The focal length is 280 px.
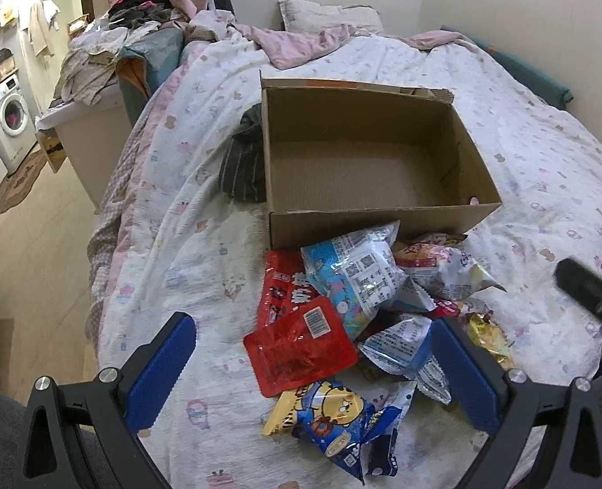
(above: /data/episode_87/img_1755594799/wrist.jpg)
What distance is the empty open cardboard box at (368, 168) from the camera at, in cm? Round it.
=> 39
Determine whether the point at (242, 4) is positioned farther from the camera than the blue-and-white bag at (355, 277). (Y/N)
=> Y
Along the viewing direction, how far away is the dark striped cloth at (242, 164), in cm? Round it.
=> 36
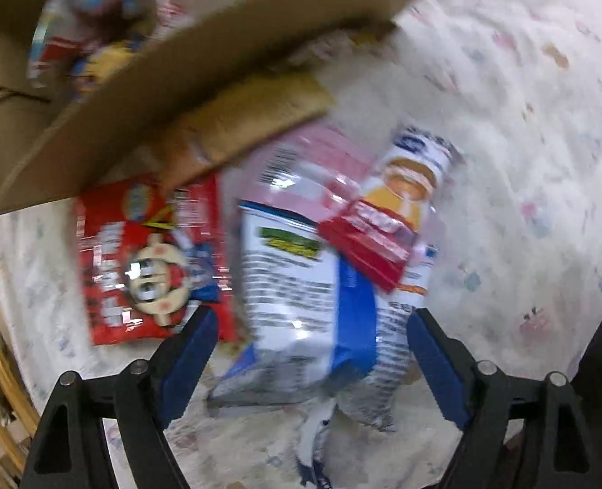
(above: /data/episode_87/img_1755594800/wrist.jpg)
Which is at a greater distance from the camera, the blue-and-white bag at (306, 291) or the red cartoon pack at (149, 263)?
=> red cartoon pack
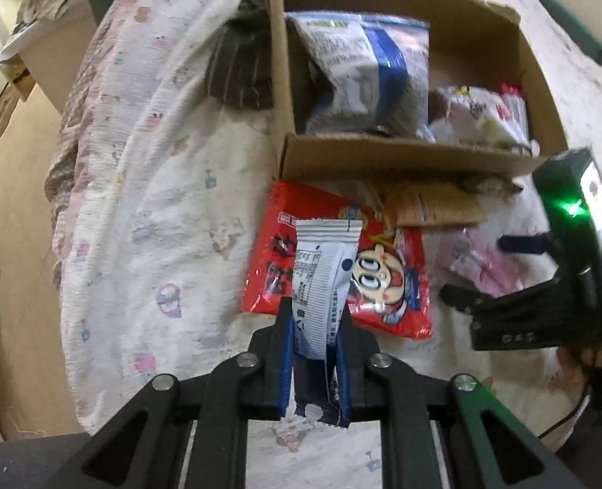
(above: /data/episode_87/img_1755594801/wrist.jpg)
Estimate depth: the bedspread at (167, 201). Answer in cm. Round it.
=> 21
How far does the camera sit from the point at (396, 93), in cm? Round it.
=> 14
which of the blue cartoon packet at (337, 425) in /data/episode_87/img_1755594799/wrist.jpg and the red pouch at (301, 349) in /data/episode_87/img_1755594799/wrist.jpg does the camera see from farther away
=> red pouch
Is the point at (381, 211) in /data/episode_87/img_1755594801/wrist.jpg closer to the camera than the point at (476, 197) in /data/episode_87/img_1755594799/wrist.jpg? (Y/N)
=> Y
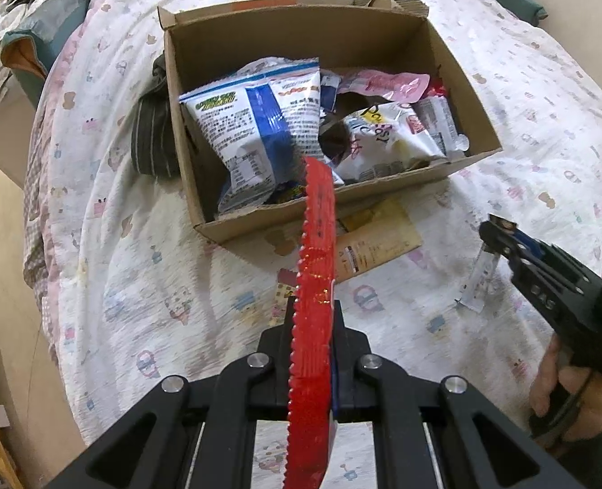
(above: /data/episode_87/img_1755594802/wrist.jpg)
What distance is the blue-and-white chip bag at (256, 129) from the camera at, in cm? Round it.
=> 16
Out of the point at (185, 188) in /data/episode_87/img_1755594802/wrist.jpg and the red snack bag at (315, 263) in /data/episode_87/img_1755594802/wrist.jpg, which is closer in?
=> red snack bag at (315, 263) in /data/episode_87/img_1755594802/wrist.jpg
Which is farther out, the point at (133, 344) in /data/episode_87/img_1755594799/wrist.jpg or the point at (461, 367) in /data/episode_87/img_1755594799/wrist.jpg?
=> point at (133, 344) in /data/episode_87/img_1755594799/wrist.jpg
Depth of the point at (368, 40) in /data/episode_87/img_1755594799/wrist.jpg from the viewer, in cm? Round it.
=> 83
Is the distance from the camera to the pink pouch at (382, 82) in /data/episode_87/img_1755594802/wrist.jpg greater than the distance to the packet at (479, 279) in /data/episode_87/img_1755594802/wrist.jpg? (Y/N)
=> Y
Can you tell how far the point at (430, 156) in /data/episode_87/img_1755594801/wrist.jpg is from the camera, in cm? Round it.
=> 16
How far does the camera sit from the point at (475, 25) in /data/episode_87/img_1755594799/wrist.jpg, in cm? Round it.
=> 92
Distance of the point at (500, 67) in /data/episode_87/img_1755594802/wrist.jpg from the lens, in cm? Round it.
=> 37
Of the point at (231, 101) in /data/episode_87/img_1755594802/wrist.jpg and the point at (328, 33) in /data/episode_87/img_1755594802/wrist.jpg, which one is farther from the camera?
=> point at (328, 33) in /data/episode_87/img_1755594802/wrist.jpg
